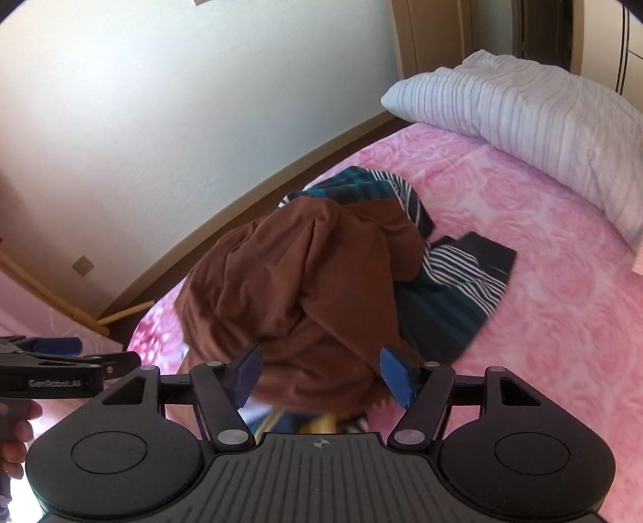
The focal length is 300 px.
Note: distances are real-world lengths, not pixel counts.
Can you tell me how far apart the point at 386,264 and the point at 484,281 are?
15.1cm

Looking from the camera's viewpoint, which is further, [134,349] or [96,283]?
[96,283]

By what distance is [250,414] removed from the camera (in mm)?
314

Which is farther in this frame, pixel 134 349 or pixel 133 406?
pixel 134 349

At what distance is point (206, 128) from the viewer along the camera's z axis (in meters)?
1.089

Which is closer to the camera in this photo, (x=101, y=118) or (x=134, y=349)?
(x=134, y=349)

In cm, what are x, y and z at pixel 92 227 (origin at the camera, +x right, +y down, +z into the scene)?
(-96.3, -23.3, 99.8)

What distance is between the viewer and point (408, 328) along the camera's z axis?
14.50 inches

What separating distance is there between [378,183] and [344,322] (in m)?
0.250

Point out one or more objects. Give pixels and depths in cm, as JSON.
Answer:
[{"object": "crumpled brown garment", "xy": [306, 282], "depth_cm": 34.4}, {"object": "dark striped garment", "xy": [454, 298], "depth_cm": 37.8}, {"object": "grey striped pillow", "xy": [543, 121], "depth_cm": 37.7}, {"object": "pink bed", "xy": [563, 306], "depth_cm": 34.4}]

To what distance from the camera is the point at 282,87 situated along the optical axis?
1.161 m

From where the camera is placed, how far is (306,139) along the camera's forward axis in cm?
142.0

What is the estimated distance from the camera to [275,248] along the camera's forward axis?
37.9 centimetres

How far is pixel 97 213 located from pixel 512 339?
1.394 meters

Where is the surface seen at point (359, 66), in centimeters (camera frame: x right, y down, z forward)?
(21.1, -114.5, 129.1)

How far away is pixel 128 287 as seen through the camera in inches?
50.10

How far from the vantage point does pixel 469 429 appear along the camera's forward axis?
0.189 ft

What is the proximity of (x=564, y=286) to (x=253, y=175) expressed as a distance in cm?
134.4
